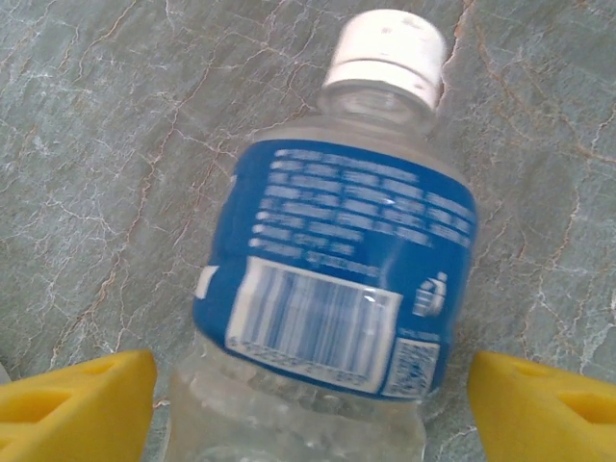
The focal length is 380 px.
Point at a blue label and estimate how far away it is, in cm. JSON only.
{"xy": [332, 283], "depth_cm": 7.0}
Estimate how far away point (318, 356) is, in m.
0.069
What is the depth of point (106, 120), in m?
0.155
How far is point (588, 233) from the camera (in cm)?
12.1
